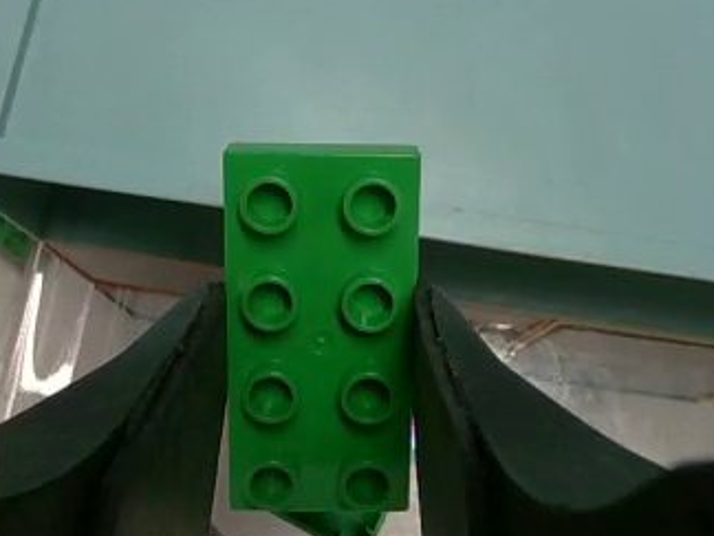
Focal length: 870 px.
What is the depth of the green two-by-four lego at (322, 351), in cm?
14.8
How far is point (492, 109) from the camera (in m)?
0.206
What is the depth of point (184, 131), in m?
0.200
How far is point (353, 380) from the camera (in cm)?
14.2
